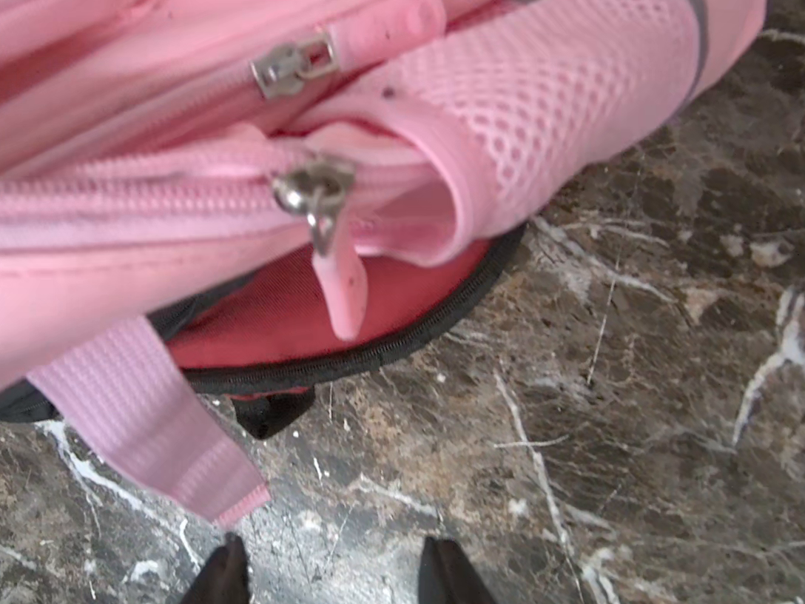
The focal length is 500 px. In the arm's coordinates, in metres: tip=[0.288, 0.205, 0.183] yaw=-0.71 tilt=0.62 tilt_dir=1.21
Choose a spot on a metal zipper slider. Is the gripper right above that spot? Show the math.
Metal zipper slider: at (300, 61)
Going straight down, the gripper lands at: (414, 429)
Error right in the picture ≈ -0.012 m
Error up in the picture ≈ 0.101 m
Picture right, in the arm's axes = (cos(yaw), sin(yaw)) = (cos(-0.71), sin(-0.71)) = (0.758, -0.652)
Picture up, in the arm's axes = (-sin(yaw), cos(yaw)) = (0.652, 0.758)
Move = error right × picture right + error up × picture up = -0.012 × (0.758, -0.652) + 0.101 × (0.652, 0.758) = (0.057, 0.084) m
Goal = tip + move = (0.288, 0.205) + (0.057, 0.084) = (0.345, 0.289) m
Length of the move = √(0.057² + 0.084²) = 0.102 m
Lined up (within 0.02 m)? 0.102 ≥ 0.02, so no
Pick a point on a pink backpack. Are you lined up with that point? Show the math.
Pink backpack: at (18, 92)
Going straight down, the gripper lands at: (414, 429)
Error right in the picture ≈ -0.068 m
Error up in the picture ≈ 0.089 m
Picture right, in the arm's axes = (cos(yaw), sin(yaw)) = (cos(-0.71), sin(-0.71)) = (0.758, -0.652)
Picture up, in the arm's axes = (-sin(yaw), cos(yaw)) = (0.652, 0.758)
Move = error right × picture right + error up × picture up = -0.068 × (0.758, -0.652) + 0.089 × (0.652, 0.758) = (0.006, 0.112) m
Goal = tip + move = (0.288, 0.205) + (0.006, 0.112) = (0.294, 0.317) m
Length of the move = √(0.006² + 0.112²) = 0.112 m
Lined up (within 0.02 m)? 0.112 ≥ 0.02, so no
